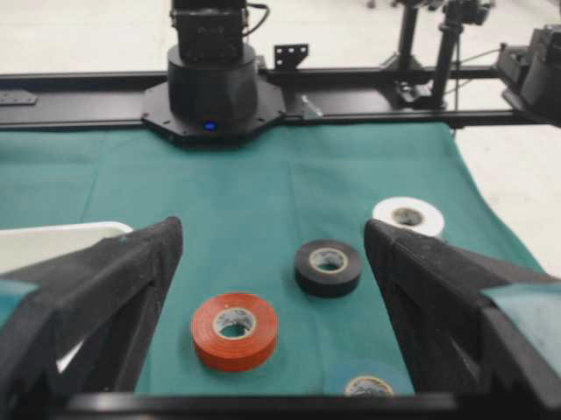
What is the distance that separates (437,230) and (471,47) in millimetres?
2914

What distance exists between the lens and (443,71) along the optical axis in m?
0.863

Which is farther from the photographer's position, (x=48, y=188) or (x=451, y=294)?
(x=48, y=188)

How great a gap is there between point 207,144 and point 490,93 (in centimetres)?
59.5

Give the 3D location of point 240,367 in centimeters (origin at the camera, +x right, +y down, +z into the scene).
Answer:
(-2.6, 13.3, 45.9)

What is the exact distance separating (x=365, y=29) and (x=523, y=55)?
286.6 centimetres

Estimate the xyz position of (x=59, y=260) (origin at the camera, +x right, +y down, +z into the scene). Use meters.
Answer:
(-0.045, 0.011, 0.117)

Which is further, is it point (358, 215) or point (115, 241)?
point (358, 215)

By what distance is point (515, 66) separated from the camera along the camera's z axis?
2.913 ft

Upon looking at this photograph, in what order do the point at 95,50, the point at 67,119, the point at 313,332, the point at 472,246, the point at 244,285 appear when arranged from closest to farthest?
1. the point at 313,332
2. the point at 244,285
3. the point at 472,246
4. the point at 67,119
5. the point at 95,50

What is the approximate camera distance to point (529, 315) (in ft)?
0.300

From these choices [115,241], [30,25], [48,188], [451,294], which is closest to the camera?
[451,294]

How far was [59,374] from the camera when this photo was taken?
90mm

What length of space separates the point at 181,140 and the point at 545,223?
5.212 ft

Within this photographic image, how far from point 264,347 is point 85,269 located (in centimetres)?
36.7

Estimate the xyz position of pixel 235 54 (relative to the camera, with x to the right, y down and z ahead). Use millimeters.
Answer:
(-50, -206, 757)

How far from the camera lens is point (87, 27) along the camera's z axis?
353.7 cm

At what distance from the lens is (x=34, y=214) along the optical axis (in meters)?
0.630

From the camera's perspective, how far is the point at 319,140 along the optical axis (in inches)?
30.60

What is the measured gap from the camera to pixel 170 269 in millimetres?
154

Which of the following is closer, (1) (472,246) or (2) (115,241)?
(2) (115,241)

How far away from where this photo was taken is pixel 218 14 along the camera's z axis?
0.729 m

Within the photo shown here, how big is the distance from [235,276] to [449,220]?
26.0cm
